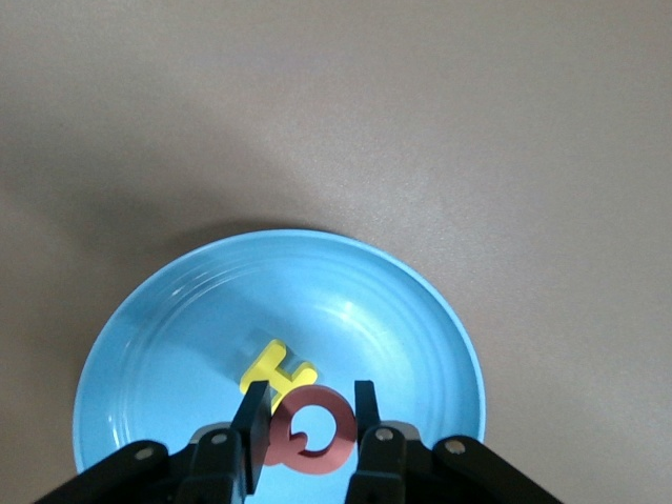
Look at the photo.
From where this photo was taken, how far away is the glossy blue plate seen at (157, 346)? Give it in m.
0.198 meters
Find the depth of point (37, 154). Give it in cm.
19.0 centimeters
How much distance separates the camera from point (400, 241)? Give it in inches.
8.4 inches
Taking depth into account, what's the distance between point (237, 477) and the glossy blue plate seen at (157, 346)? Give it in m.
0.120 meters
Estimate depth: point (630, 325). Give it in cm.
23.4 centimeters
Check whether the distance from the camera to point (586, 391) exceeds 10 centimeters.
yep
